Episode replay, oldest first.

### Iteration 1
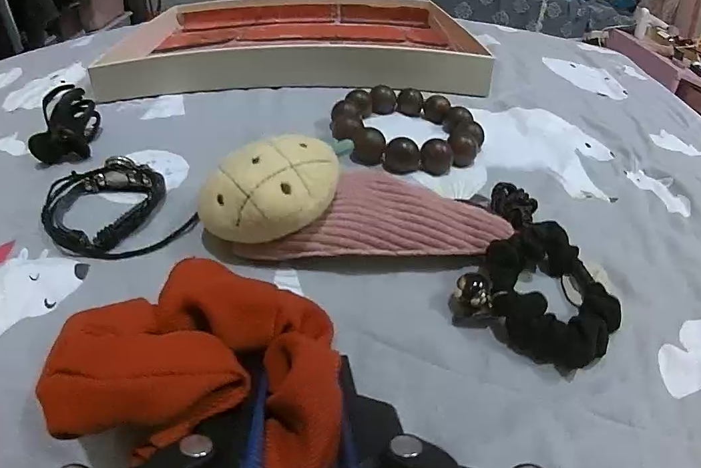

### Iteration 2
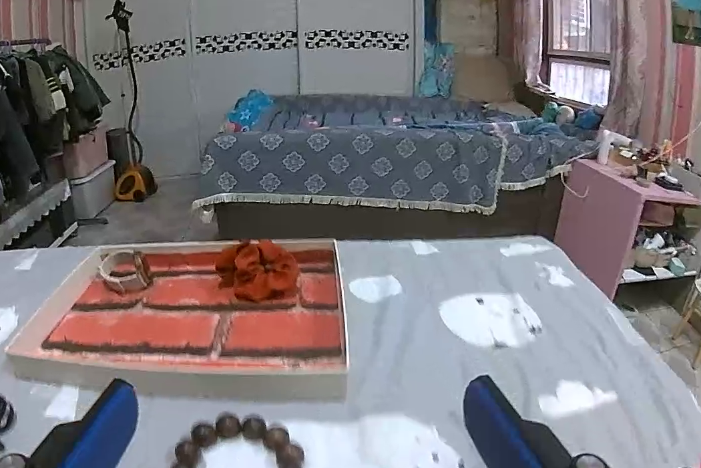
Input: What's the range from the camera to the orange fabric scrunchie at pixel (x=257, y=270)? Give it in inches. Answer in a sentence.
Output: The orange fabric scrunchie at pixel (x=257, y=270) lies at roughly 18.3 inches from the camera.
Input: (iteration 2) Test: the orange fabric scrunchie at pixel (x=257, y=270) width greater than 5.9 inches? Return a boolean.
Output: False
